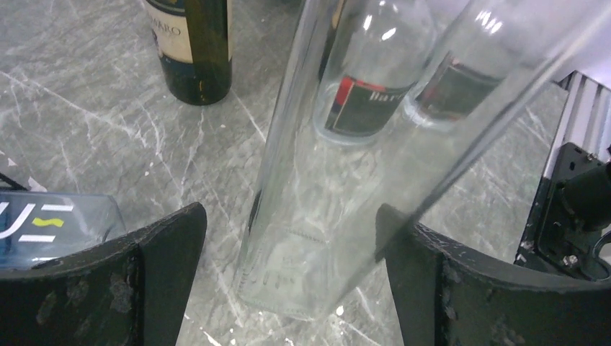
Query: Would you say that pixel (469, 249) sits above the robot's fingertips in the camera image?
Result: no
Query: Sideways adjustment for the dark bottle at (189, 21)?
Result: left 9.1 cm
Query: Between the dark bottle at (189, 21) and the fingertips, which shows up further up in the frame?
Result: the dark bottle at (189, 21)
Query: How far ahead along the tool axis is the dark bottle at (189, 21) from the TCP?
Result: 18.0 cm
